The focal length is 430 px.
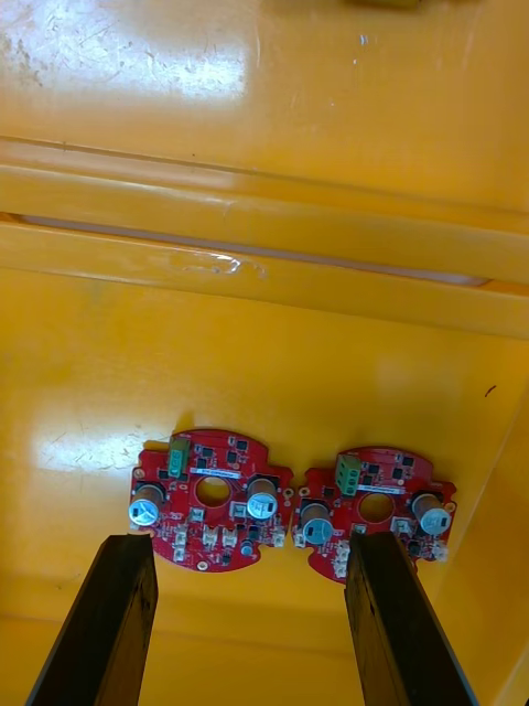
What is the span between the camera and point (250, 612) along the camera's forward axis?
29.2 cm

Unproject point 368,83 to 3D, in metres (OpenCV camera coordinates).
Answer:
(0.046, -0.105, 0.173)

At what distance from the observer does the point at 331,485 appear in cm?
24.1

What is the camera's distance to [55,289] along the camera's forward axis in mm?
210

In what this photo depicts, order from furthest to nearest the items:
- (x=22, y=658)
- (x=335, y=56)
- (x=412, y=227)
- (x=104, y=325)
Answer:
(x=22, y=658) > (x=104, y=325) > (x=335, y=56) > (x=412, y=227)

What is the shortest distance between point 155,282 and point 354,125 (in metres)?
0.109

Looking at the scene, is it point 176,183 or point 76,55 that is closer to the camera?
point 176,183

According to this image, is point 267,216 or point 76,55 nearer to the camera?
point 267,216

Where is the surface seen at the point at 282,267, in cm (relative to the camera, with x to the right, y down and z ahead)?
(0.9, -2.4, 13.7)

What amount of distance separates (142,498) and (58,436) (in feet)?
0.196

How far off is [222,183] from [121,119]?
2.14 inches

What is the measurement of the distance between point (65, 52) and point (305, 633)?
361 millimetres

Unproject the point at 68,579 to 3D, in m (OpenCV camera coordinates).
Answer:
(-0.123, 0.157, 0.284)

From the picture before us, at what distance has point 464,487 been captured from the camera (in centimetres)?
24.6

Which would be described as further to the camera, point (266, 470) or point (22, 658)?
point (22, 658)

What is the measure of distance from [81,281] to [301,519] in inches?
6.70

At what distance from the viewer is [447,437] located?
234mm

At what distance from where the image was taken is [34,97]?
0.179 m

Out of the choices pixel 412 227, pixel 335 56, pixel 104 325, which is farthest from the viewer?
pixel 104 325

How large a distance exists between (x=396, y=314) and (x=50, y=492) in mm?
226

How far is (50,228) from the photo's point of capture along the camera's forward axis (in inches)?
5.33

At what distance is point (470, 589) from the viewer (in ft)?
0.817

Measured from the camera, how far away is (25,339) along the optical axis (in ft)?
0.720
